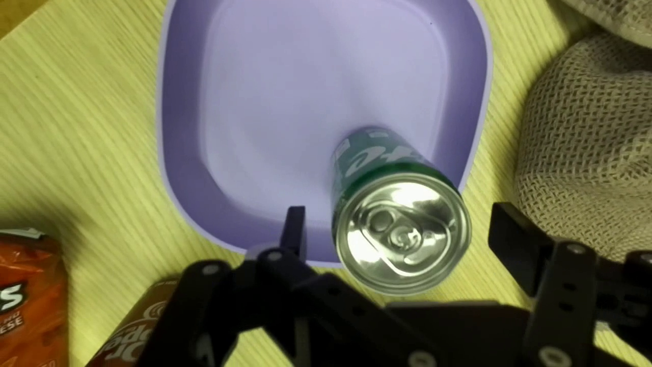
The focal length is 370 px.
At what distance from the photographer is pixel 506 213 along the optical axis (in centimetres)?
14.5

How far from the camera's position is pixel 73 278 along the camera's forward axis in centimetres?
26.9

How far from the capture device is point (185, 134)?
0.23 metres

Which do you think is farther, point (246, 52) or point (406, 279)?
point (246, 52)

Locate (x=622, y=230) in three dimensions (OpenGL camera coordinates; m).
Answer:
(0.190, -0.033, -0.241)

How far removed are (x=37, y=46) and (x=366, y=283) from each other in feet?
0.79

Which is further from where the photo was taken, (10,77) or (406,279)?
(10,77)

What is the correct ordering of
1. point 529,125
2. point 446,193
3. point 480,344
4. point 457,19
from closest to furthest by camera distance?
1. point 480,344
2. point 446,193
3. point 457,19
4. point 529,125

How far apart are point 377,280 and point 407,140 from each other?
0.12 meters

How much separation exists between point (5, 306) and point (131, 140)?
0.12m

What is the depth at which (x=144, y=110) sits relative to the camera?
0.24 metres

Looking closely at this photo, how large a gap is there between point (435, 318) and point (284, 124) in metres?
0.17

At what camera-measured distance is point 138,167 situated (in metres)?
0.25

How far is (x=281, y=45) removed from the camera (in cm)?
22.7

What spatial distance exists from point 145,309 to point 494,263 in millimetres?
242

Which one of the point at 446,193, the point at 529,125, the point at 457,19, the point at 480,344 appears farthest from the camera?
the point at 529,125

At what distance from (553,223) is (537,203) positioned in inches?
0.73

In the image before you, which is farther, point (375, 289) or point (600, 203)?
point (600, 203)

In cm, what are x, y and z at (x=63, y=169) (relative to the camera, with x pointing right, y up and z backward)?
(-17.6, 0.6, -24.7)

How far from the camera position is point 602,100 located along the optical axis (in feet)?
0.67

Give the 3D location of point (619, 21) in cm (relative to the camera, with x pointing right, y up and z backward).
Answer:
(15.8, 8.6, -20.2)

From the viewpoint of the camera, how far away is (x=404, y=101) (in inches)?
9.37

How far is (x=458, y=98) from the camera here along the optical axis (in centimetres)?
23.1
